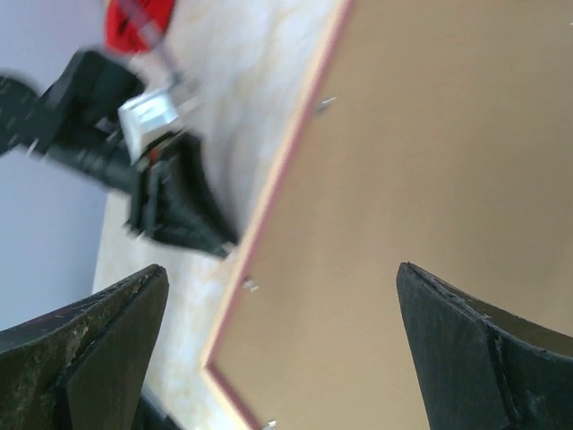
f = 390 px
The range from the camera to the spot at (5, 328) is 66.5 centimetres.
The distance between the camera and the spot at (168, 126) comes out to 37.2 centimetres.
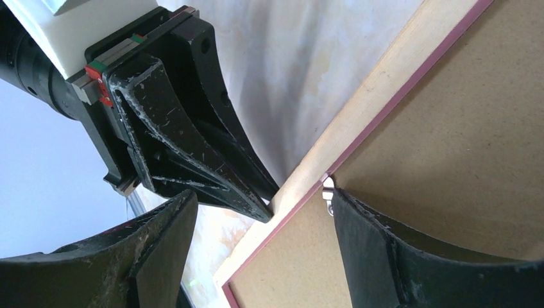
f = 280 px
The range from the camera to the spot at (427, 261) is 6.1 centimetres.
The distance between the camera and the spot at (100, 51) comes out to 11.5 centimetres.
